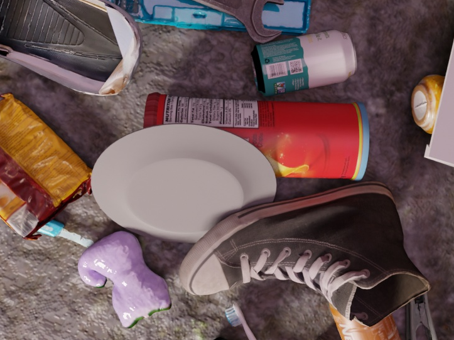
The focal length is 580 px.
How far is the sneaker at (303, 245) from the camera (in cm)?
56.4
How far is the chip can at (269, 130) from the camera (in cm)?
58.0
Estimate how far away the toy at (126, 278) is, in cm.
60.9
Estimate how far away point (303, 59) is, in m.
0.565
